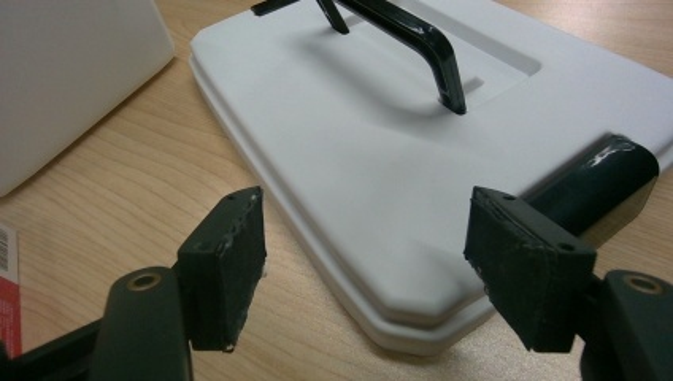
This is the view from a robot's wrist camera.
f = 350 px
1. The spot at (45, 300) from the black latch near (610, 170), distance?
24 centimeters
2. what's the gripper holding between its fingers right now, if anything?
nothing
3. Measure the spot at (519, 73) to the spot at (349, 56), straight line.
9 centimeters
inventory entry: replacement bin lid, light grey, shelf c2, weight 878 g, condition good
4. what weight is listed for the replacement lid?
878 g
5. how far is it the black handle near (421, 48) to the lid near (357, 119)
4 centimeters
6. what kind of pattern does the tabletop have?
wood grain
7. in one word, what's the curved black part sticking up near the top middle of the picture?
handle
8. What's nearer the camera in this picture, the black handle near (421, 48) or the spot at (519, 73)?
The black handle near (421, 48)
